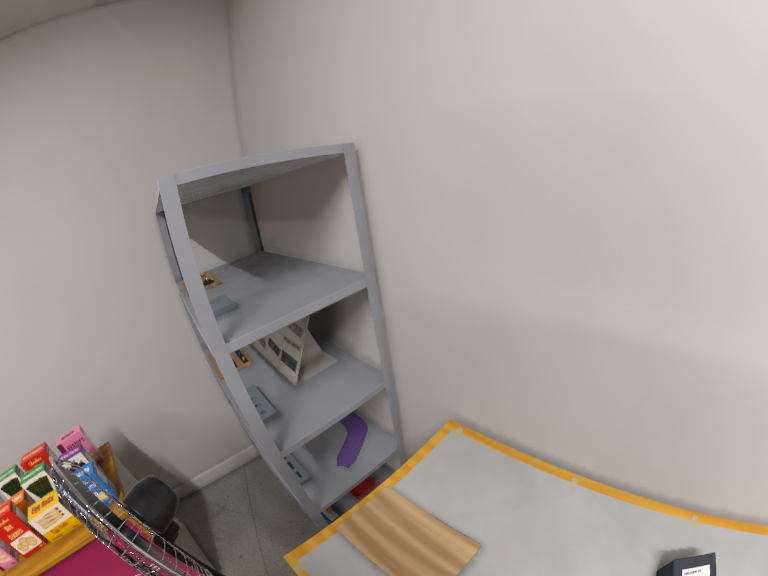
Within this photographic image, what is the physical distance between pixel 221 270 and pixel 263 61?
35.82 inches

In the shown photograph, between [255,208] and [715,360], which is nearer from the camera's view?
[715,360]

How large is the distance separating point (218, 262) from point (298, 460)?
0.978 meters

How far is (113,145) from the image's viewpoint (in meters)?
0.818

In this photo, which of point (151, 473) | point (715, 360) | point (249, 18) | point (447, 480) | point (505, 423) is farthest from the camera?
point (151, 473)

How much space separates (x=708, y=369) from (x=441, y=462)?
65.1 centimetres

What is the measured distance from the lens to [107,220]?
88.2 cm

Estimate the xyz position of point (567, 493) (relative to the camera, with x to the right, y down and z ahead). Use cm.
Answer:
(43.2, 48.4, 49.7)

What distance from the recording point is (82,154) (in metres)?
0.720

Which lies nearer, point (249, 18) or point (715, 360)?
point (715, 360)

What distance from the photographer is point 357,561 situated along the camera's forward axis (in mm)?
449

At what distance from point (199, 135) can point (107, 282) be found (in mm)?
793

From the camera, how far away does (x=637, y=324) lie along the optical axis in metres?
0.384

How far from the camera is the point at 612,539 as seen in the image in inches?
13.47

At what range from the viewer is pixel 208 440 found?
1.359 meters

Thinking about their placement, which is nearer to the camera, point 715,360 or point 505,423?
point 715,360

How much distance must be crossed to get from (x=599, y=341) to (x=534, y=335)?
0.139 metres

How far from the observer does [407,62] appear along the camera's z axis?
1.685 ft

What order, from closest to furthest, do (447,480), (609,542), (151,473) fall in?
(609,542) < (447,480) < (151,473)

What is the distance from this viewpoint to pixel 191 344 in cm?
125.9

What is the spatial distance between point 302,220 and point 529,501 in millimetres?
1118

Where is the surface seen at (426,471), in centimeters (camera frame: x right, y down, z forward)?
(10.8, 46.8, 66.3)

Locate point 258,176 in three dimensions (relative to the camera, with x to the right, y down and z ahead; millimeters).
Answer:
(-392, -349, 840)
